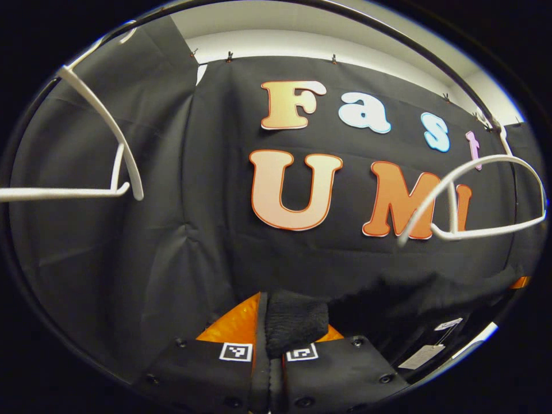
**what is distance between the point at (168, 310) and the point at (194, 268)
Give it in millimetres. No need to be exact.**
231 mm

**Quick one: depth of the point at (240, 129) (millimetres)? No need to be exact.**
675 mm

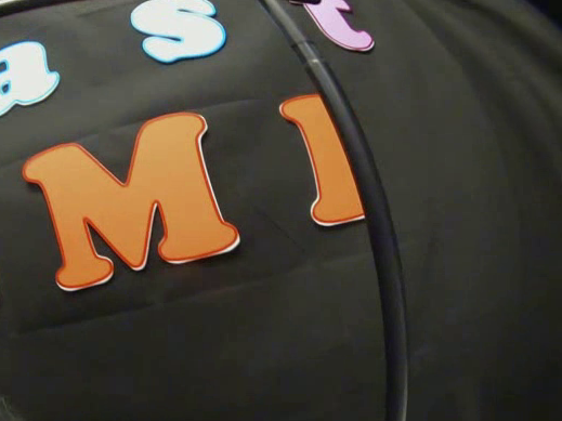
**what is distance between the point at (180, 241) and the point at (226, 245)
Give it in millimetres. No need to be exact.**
90 mm

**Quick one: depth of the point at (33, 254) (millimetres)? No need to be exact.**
553 mm

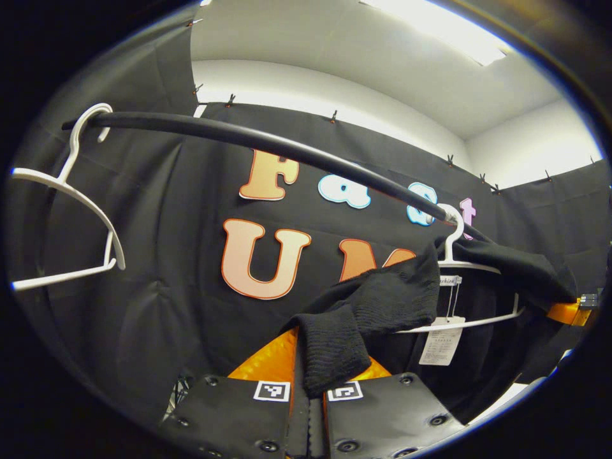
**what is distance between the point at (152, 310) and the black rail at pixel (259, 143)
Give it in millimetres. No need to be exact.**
791 mm

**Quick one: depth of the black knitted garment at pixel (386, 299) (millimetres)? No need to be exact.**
134 mm

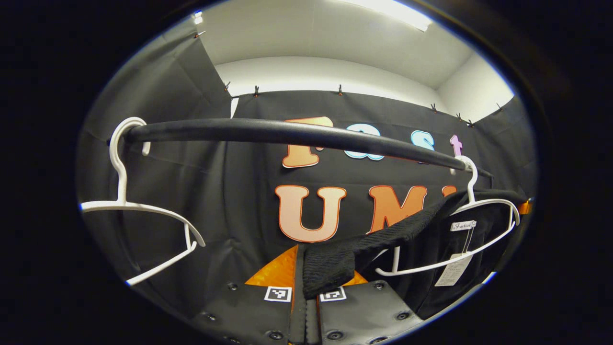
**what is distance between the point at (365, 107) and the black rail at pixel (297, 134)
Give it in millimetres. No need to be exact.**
977 mm

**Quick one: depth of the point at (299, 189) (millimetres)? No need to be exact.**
692 mm

